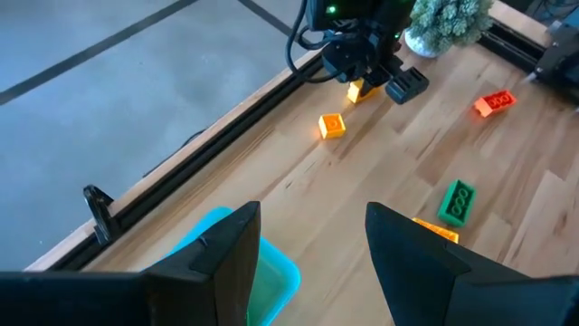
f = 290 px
The side offset from the fingertips to the orange-yellow block @ (x=332, y=127) works out to 0.053 m to the right.
The approach-axis offset between the TCP and the green block @ (x=453, y=212) is 0.275 m.
Measured along the approach axis, the fingertips are short of the orange-yellow block @ (x=332, y=127) by 0.362 m.
To be level with the yellow block @ (x=355, y=98), the gripper must still advance 0.424 m.
